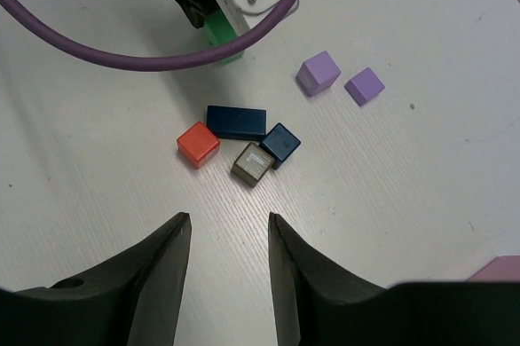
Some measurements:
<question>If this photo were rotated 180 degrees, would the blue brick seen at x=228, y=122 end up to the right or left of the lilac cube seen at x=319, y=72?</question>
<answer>Right</answer>
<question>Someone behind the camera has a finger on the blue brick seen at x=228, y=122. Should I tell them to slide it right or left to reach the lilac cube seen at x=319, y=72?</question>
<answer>Right</answer>
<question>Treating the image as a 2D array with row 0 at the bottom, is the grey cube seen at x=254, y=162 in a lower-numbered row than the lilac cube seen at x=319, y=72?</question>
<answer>Yes</answer>
